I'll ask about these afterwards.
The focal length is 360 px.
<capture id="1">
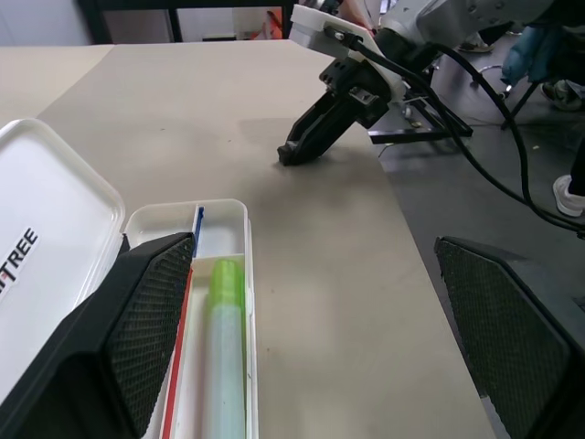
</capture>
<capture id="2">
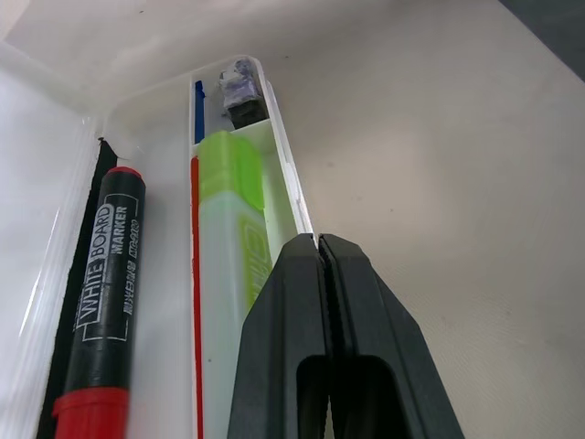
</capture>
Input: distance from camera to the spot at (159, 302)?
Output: 13.1 cm
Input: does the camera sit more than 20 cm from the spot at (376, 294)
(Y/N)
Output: N
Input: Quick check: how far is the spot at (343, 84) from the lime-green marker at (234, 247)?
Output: 11.0 cm
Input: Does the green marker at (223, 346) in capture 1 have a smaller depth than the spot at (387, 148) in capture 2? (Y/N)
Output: N
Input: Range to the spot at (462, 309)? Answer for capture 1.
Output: 8.9 cm
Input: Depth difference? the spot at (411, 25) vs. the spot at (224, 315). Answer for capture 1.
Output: 10.9 cm
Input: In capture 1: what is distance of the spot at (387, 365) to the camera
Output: 19.3 cm
